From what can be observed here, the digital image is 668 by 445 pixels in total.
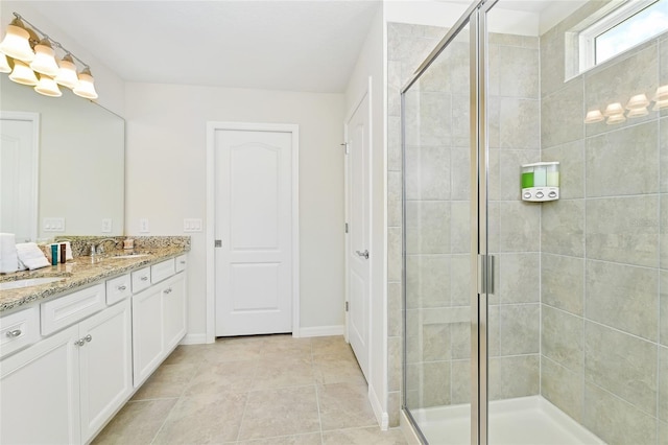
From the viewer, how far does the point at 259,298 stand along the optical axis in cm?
287

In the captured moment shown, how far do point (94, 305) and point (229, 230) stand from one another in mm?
1426

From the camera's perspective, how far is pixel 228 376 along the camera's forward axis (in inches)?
85.1

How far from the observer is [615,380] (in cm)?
135

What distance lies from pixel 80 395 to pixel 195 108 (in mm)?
2380

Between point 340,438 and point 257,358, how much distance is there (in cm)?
111

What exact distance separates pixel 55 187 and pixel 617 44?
328cm

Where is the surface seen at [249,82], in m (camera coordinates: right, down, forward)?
(-0.79, -1.32, 2.67)

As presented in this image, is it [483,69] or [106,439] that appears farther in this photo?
[106,439]

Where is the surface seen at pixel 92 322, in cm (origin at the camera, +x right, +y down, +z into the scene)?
(-122, 50, 143)

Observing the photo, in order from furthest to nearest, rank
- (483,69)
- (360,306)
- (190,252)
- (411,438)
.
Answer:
(190,252), (360,306), (411,438), (483,69)

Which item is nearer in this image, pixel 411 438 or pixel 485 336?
pixel 485 336

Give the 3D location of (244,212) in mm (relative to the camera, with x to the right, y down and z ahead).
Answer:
(-889, -99, 2836)

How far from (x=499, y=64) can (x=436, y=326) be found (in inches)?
52.2

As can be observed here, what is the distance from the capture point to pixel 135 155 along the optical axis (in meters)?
2.68

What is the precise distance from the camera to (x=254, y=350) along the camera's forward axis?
2584mm

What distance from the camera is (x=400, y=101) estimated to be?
5.39 ft

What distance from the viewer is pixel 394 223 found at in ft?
5.42

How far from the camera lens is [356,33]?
6.49 ft

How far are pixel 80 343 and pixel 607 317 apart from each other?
252cm

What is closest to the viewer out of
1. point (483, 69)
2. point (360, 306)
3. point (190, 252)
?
point (483, 69)

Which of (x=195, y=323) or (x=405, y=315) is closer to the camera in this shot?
(x=405, y=315)

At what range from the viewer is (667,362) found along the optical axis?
1.17 metres
